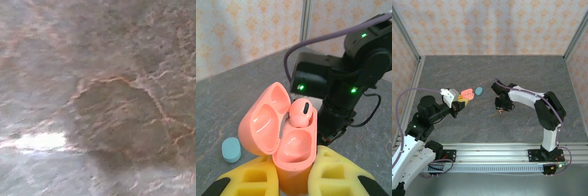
The camera is separated from point 170,191 by eleven centimetres.
The depth of point 83,47 is ten centimetres.
The camera sees point 178,145 at a depth of ten centimetres.
The range from the camera to point 174,149 is ten centimetres.
From the lens, point 174,140 is about ten centimetres away.
Looking through the camera, point 25,58 is about ten centimetres away.
A string stretched from point 25,58 to point 156,8 would measure four centimetres.
